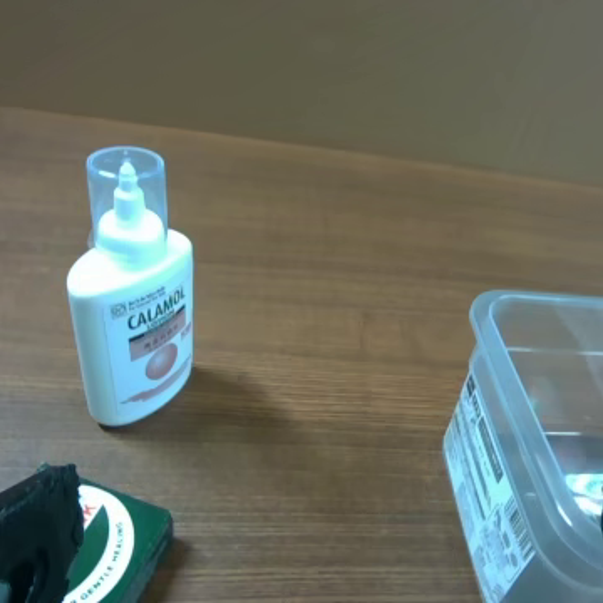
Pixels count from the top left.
| the white Calamol bottle physical width | 57 mm |
| the container at pixel column 585, row 360 or the white Calamol bottle in front | the white Calamol bottle |
| estimated 3D distance, the white Calamol bottle at pixel column 131, row 277 to the container at pixel column 585, row 360 | 230 mm |
